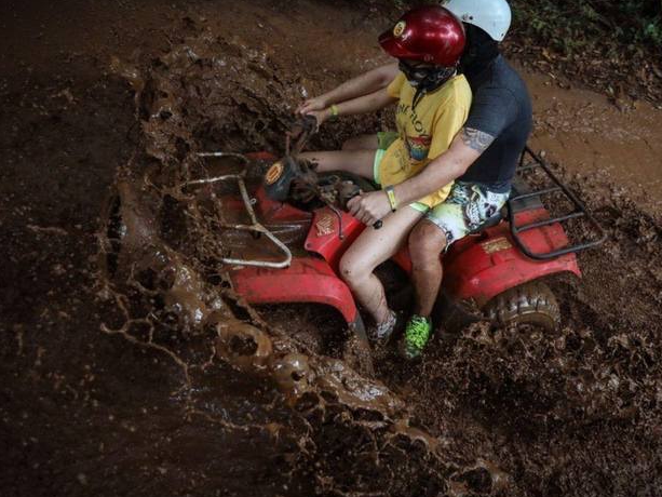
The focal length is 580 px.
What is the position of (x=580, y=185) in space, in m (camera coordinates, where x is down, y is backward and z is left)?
(-0.62, -5.65, -2.45)

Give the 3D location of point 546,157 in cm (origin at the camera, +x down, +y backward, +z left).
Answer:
(-92, -580, -218)

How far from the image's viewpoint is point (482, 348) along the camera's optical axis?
3806mm

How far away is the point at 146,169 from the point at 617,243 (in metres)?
4.20

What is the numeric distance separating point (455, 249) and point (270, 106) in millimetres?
1707

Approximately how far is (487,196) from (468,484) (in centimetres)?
173

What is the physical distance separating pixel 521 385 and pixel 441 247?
3.88 feet

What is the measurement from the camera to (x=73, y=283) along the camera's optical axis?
3.31 m

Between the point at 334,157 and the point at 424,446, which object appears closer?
the point at 424,446

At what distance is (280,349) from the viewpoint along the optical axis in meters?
2.96

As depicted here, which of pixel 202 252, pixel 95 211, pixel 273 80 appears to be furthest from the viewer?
pixel 273 80

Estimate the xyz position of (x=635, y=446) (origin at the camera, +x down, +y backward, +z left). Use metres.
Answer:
(1.36, -3.93, -2.09)

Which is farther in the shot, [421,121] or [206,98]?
[206,98]

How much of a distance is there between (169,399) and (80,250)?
44.5 inches

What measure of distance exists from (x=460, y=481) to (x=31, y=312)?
2.60 metres

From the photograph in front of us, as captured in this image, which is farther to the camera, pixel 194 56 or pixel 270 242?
pixel 194 56

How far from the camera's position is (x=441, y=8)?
9.86ft

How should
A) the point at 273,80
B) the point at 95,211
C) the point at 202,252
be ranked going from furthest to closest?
the point at 273,80, the point at 95,211, the point at 202,252

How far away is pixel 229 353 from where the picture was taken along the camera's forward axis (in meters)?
2.85

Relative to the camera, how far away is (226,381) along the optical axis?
3.05 meters

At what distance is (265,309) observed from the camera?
3.25m

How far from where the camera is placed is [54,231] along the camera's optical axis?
358cm

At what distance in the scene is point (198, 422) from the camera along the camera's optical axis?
118 inches
